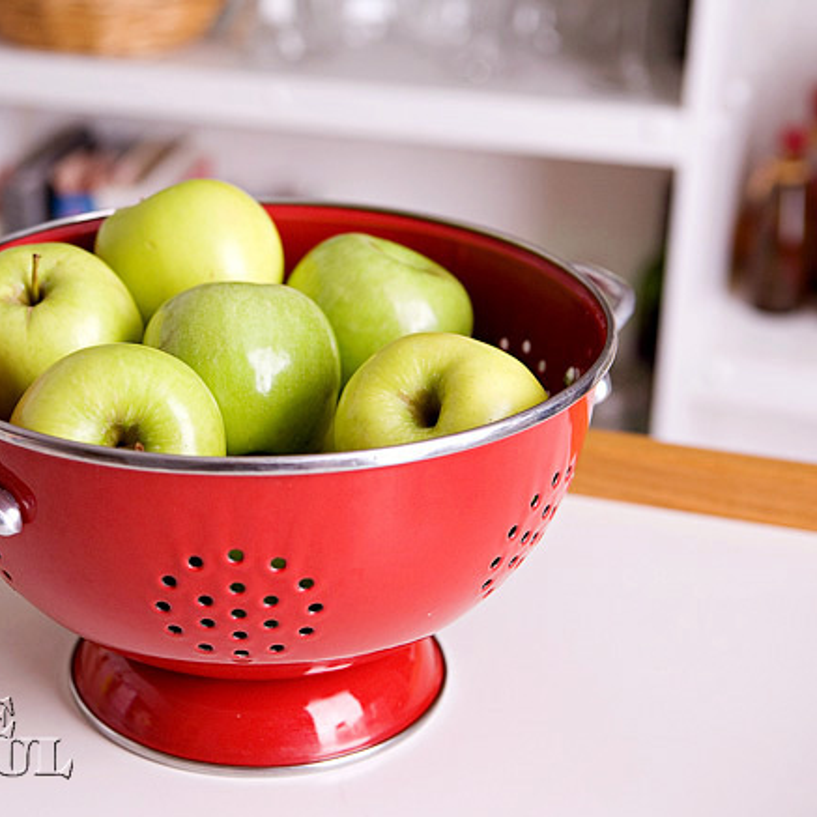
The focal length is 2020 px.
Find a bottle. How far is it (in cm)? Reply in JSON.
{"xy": [784, 230], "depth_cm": 160.2}
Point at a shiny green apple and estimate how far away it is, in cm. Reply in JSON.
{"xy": [430, 391], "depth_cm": 73.1}
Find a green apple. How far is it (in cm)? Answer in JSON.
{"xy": [124, 402], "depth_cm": 71.1}
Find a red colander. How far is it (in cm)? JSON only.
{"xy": [264, 539], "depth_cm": 67.8}
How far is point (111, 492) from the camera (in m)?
0.678
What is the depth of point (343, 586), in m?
0.693
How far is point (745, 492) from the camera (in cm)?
90.4
